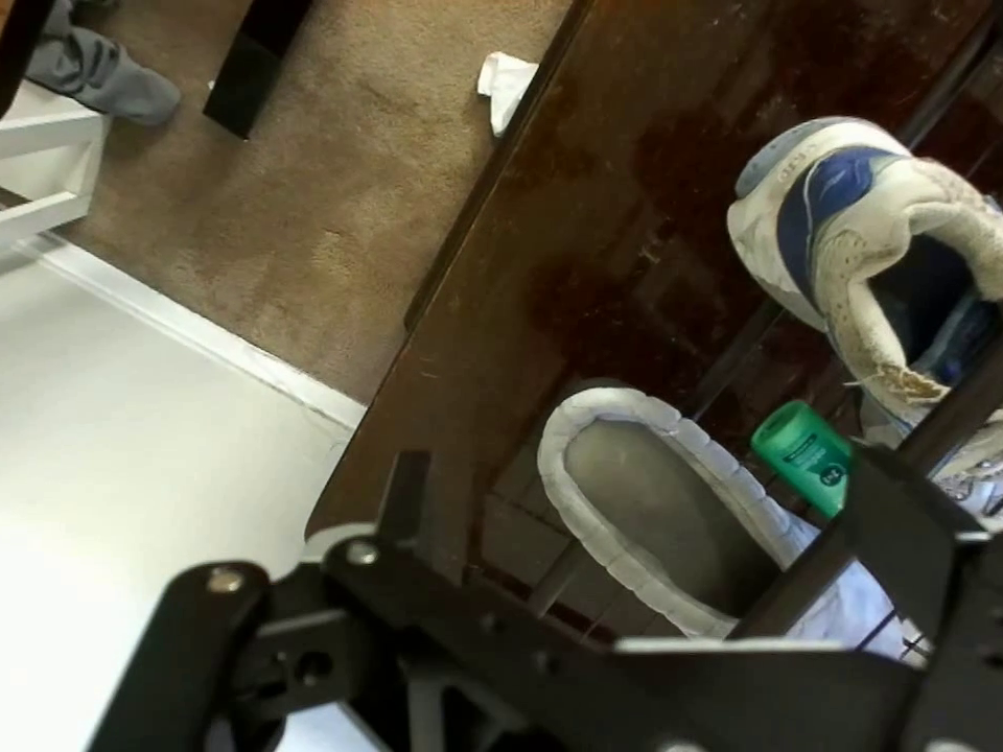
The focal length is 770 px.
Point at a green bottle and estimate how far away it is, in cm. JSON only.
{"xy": [799, 445], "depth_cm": 41.2}
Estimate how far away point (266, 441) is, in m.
1.232
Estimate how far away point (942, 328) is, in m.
0.345
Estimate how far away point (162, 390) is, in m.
1.196
